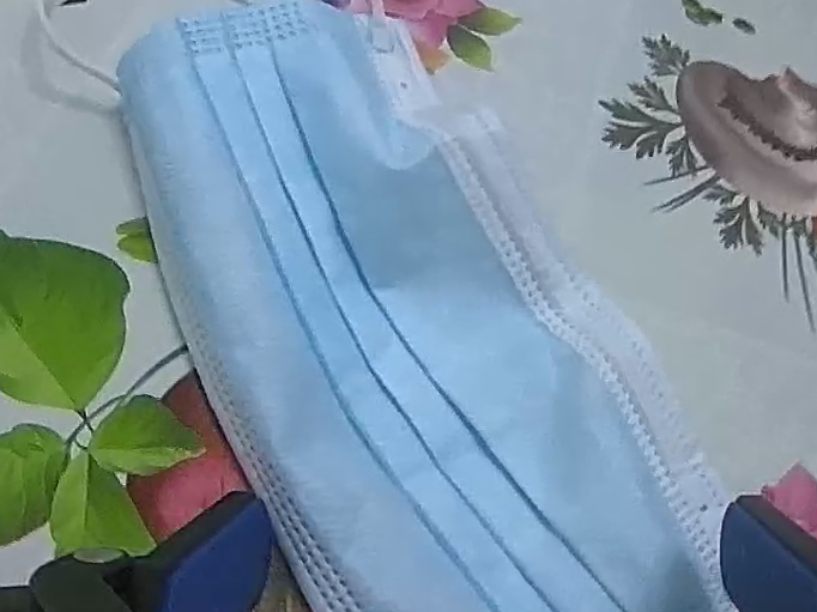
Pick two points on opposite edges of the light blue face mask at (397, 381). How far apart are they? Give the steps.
Physical size ≈ 8.1 cm
Opposite edges: (242, 461), (588, 285)
Size in pixels = √((588 − 242)² + (461 − 285)²) = 388 px
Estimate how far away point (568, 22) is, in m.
0.26
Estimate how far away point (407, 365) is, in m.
0.17
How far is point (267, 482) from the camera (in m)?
0.16
